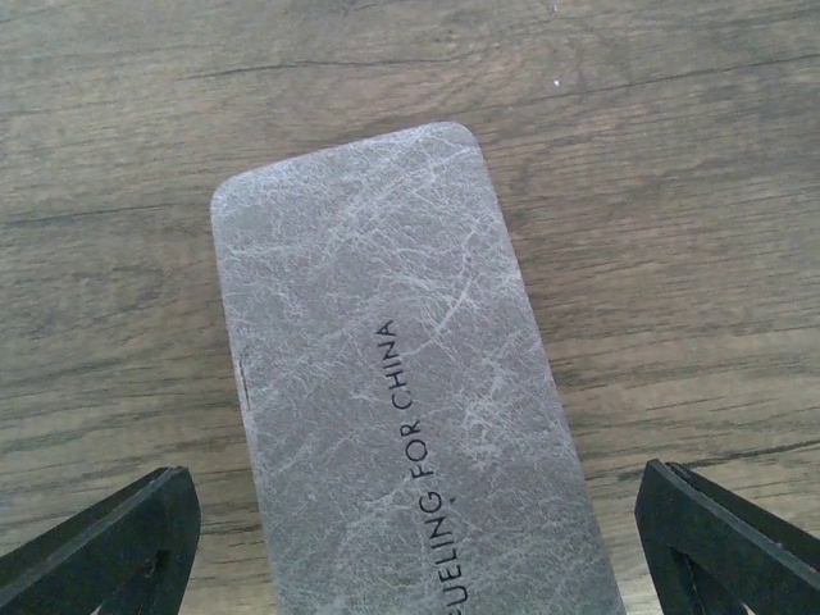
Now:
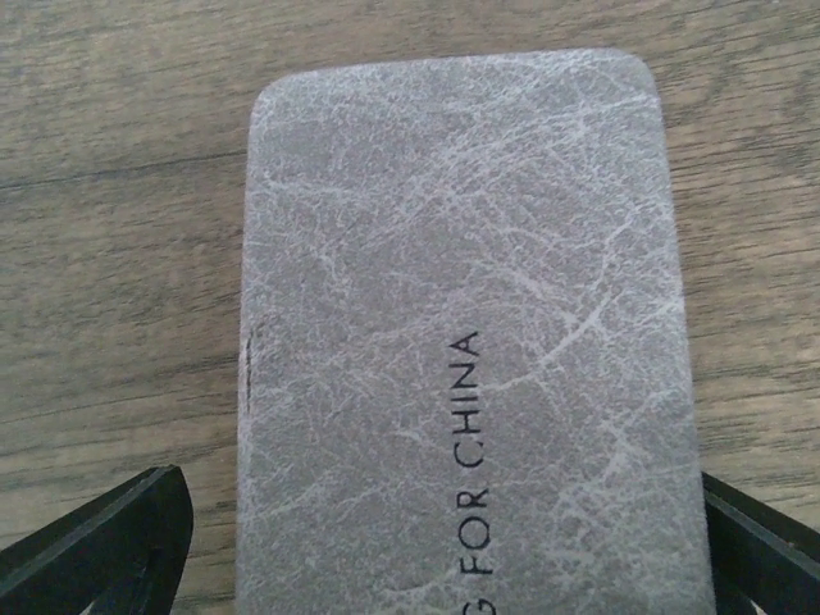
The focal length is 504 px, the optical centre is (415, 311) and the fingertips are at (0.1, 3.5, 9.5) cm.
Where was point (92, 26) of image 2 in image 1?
[14, 110]
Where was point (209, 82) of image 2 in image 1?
[101, 156]
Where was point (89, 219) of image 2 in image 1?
[1, 258]
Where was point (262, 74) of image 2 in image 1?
[141, 151]
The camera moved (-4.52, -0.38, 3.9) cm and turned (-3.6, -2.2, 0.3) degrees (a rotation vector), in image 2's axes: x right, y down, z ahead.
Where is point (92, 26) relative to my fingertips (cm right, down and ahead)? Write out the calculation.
Same point in image 1: (14, 110)
Lens distortion: small
With the camera's turn undone = (14, 110) rotated by (3.6, 2.2, -0.3) degrees = (33, 81)
Shift in x = 33 - 92 = -59 px
Pixels from centre = 33 - 415 = -382 px
Depth = (focal length · move right - pixels from centre · move ahead) / shift = (504 · (-4.52) - (-382) · 3.9) / (-59) = (-2278.08 - (-1489.8)) / (-59) = -788.28 / (-59) = 13.4 cm
Right of the camera ≈ -8.7 cm
Down from the camera ≈ -7.7 cm
Offset = (right, down, depth) - fingertips = (-8.7, -7.7, 13.4) - (0.1, 3.5, 9.5) = (-8.8, -11.2, 3.9) cm
Between the fingers? no
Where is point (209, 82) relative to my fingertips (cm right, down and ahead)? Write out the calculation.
Same point in image 1: (101, 156)
Lens distortion: small
With the camera's turn undone = (101, 156) rotated by (3.6, 2.2, -0.3) degrees = (120, 126)
Shift in x = 120 - 209 = -89 px
Pixels from centre = 120 - 415 = -295 px
Depth = (focal length · move right - pixels from centre · move ahead) / shift = (504 · (-4.52) - (-295) · 3.9) / (-89) = (-2278.08 - (-1150.5)) / (-89) = -1127.58 / (-89) = 12.7 cm
Right of the camera = (x - centre x) · depth / focal length = (209 - 415) · 12.7 / 504 = -5.2 cm
Down from the camera = (y - centre y) · depth / focal length = (82 - 311) · 12.7 / 504 = -5.8 cm
Offset = (right, down, depth) - fingertips = (-5.2, -5.8, 12.7) - (0.1, 3.5, 9.5) = (-5.3, -9.3, 3.2) cm
Between the fingers? no
